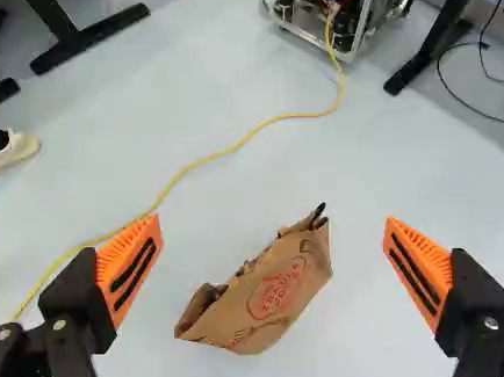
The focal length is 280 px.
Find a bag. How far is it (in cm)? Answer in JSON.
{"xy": [274, 295], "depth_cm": 65.1}
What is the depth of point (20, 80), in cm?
119.4
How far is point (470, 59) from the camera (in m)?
1.17
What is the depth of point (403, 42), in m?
1.23
